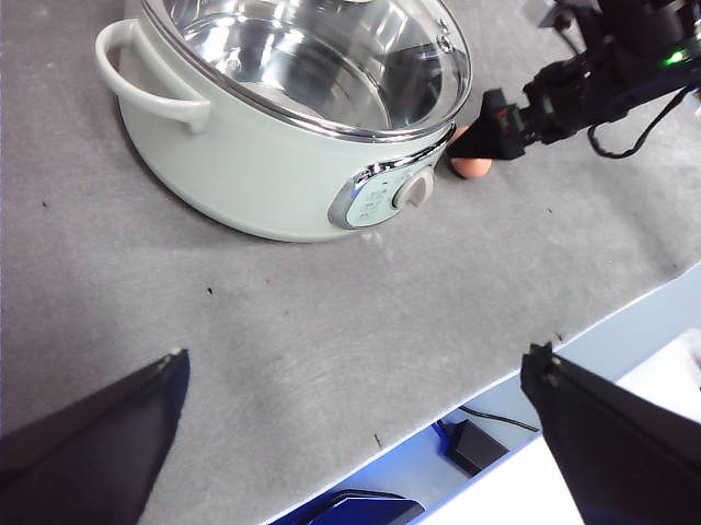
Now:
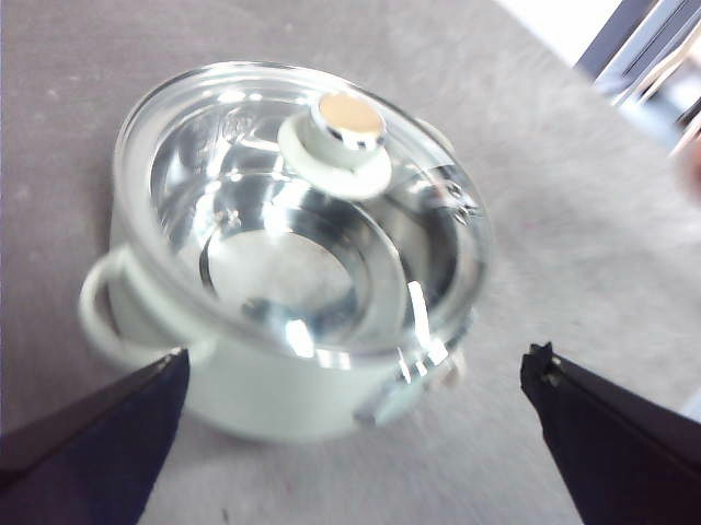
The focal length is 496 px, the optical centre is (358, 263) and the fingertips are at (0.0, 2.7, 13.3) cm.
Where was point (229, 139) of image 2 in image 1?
out of view
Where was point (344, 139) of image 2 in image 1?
out of view
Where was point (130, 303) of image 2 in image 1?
[139, 66]
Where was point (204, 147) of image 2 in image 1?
out of view
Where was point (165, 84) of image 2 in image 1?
out of view
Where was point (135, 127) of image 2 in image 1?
out of view
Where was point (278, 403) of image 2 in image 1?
[265, 179]
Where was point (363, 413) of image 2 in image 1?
[339, 211]
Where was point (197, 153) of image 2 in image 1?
out of view
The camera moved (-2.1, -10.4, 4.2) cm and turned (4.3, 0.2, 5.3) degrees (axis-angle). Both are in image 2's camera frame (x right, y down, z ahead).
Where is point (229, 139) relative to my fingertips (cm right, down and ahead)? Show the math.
Match in image 1: out of view, so can't triangulate
Depth by eye ≈ 35.5 cm
Right of the camera = (x - centre x) * depth / focal length = (229 - 358) * 35.5 / 496 = -9.2 cm
Down from the camera = (y - centre y) * depth / focal length = (139 - 263) * 35.5 / 496 = -8.9 cm
Offset = (right, down, depth) - fingertips = (-9.2, -8.9, 35.5) - (0.0, 2.7, 13.3) = (-9.2, -11.6, 22.2) cm
If I closed now, would that point be between the fingertips? no
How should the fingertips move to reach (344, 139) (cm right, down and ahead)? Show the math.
Match in image 1: out of view, so can't triangulate
Depth by eye ≈ 27.1 cm
Right of the camera = (x - centre x) * depth / focal length = (344 - 358) * 27.1 / 496 = -0.8 cm
Down from the camera = (y - centre y) * depth / focal length = (139 - 263) * 27.1 / 496 = -6.8 cm
Offset = (right, down, depth) - fingertips = (-0.8, -6.8, 27.1) - (0.0, 2.7, 13.3) = (-0.8, -9.5, 13.8) cm
If I closed now, would that point be between the fingertips? no
